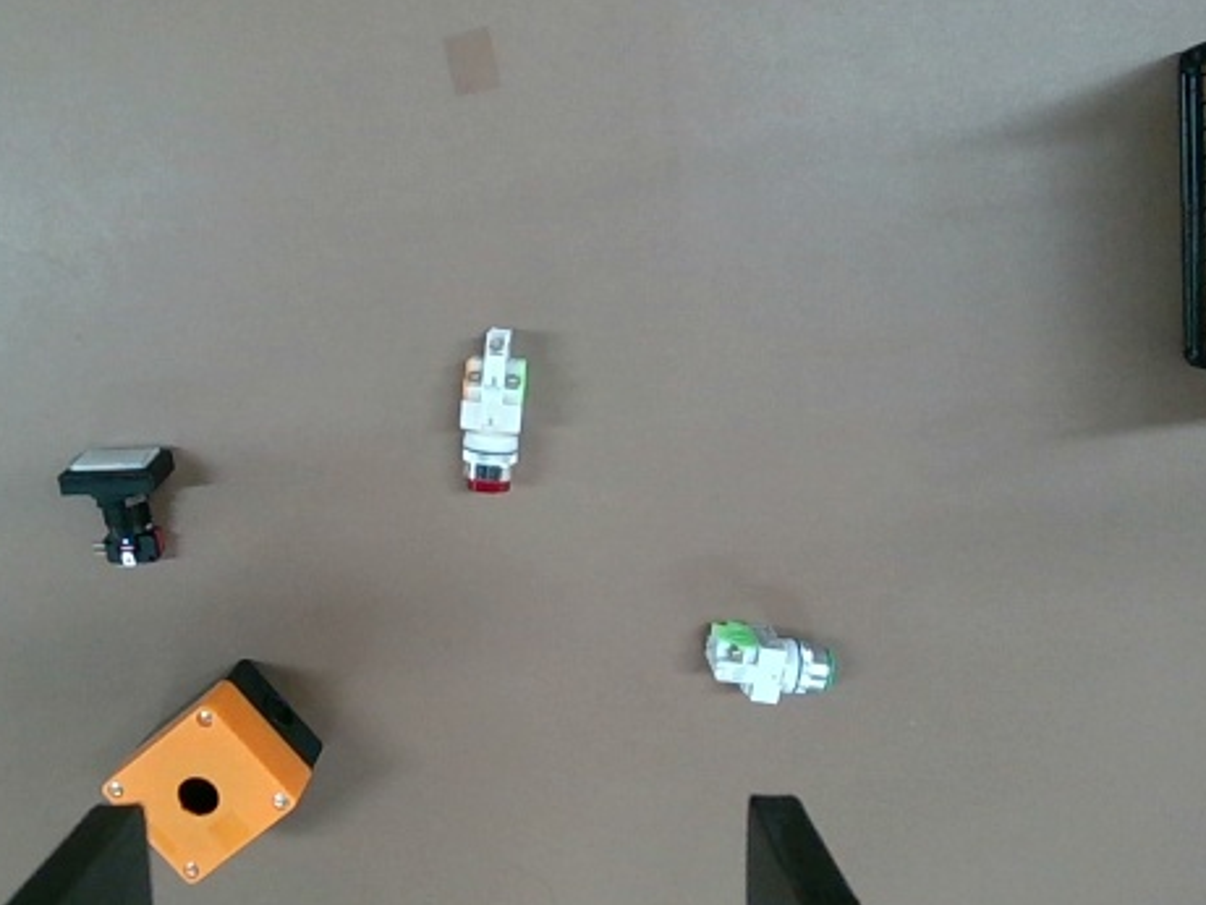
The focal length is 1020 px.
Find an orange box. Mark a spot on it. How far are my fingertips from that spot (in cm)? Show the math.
Where the fingertips would meet: pixel (454, 823), depth ≈ 16.4 cm
Orange box: pixel (223, 770), depth ≈ 51.8 cm
Ahead = object depth - fingertip depth = 51.8 - 16.4 = 35.4 cm
Right of the fingertips ≈ -14.1 cm
Down from the fingertips ≈ 10.7 cm
Straight-line distance = √(ahead² + right² + down²) = √(35.4² + (-14.1)² + 10.7²) = 39.6 cm
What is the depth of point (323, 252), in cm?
52.6
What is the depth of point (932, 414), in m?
0.53
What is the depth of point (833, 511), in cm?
53.8
